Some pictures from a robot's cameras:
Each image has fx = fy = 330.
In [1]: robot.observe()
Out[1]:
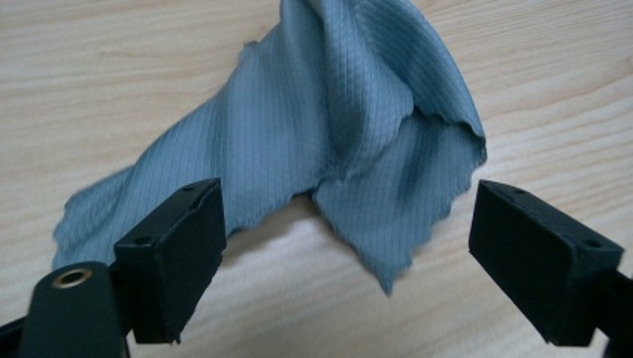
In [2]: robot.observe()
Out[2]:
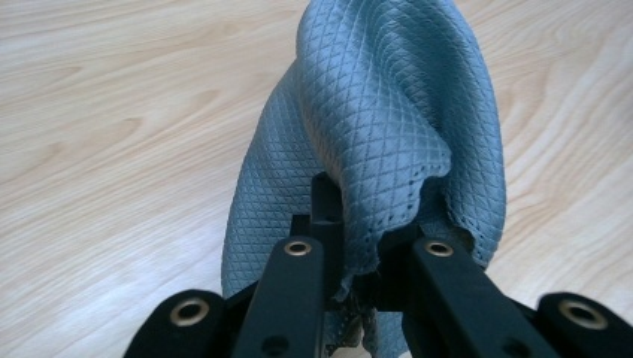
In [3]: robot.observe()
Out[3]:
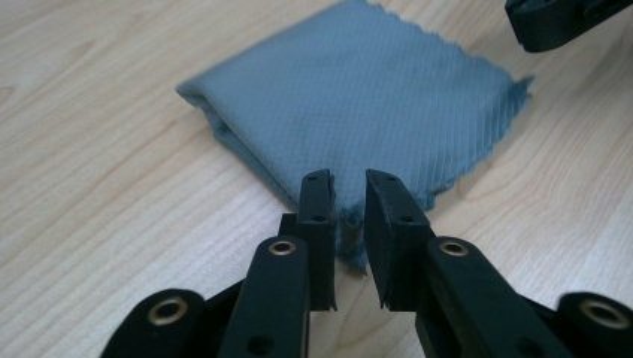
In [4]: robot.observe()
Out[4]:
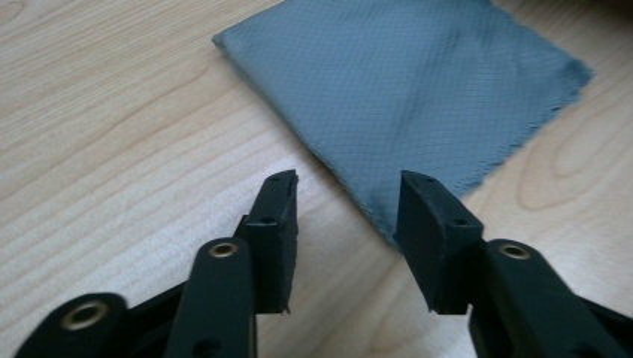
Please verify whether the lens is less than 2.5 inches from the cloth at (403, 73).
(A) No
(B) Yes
A
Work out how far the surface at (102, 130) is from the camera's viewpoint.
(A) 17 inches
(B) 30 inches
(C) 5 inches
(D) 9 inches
C
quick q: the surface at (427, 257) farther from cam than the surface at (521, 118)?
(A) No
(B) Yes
A
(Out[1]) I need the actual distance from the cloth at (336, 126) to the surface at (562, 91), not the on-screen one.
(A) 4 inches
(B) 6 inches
B
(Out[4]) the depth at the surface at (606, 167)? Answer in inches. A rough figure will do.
5 inches
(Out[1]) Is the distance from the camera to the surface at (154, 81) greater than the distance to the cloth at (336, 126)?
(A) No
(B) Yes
B
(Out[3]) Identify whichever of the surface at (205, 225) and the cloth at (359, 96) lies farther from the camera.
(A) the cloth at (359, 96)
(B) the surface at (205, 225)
A
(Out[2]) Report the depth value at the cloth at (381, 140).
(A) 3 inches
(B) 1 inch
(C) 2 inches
A
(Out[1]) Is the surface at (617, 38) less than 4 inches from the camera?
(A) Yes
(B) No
B
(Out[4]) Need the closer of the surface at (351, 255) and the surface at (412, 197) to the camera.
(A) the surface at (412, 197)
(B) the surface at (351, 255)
A
